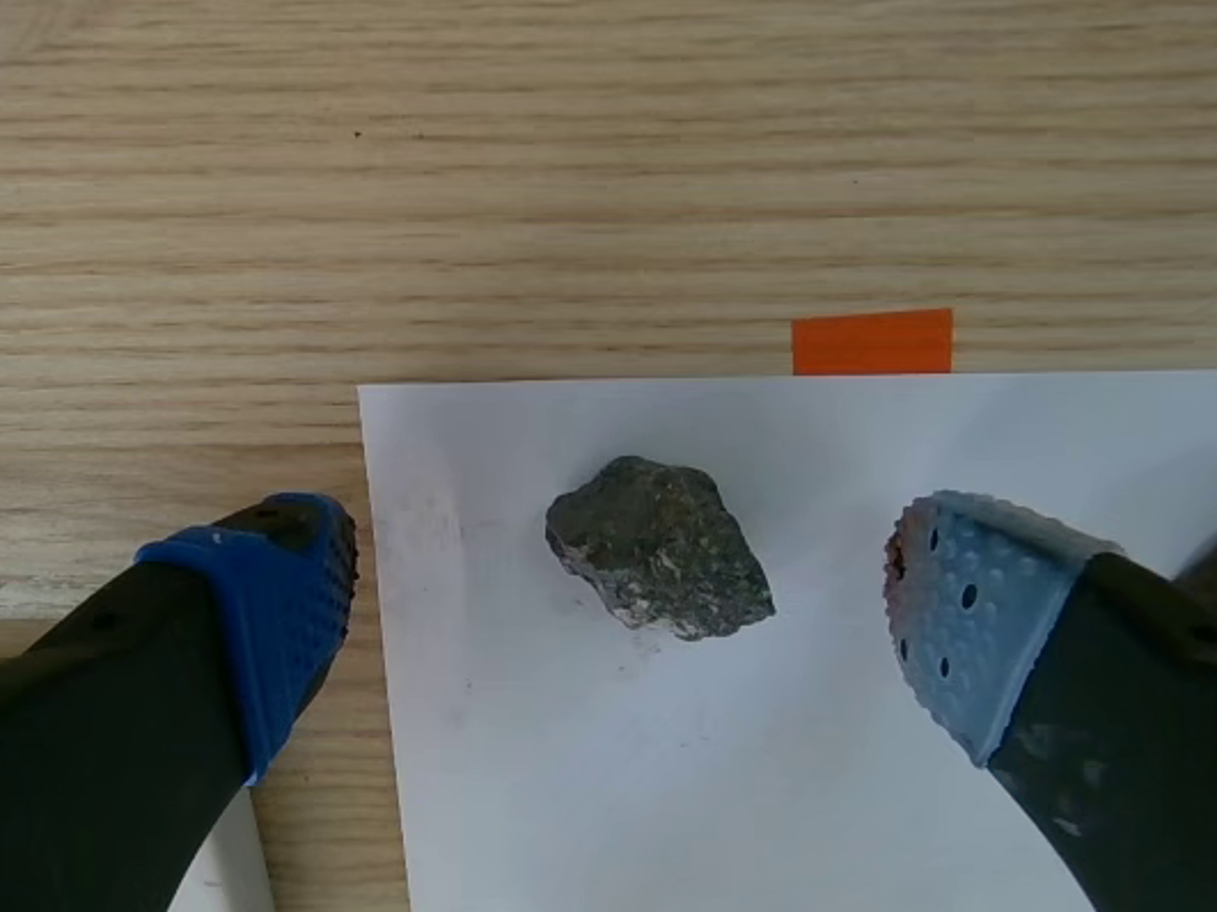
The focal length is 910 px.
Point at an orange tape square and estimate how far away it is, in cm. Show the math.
Position in the image: (878, 340)
Endpoints: (793, 344), (951, 340)
Size in pixels = √((951 - 793)² + (344 - 340)²) = 158 px
True size ≈ 2.0 cm
Depth = focal length · true size / size in pixels = 910 · 2.0 / 158 = 11.5 cm
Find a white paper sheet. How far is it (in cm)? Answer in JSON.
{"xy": [713, 848], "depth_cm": 14.6}
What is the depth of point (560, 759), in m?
0.141
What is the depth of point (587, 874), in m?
0.149
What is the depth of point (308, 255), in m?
0.115
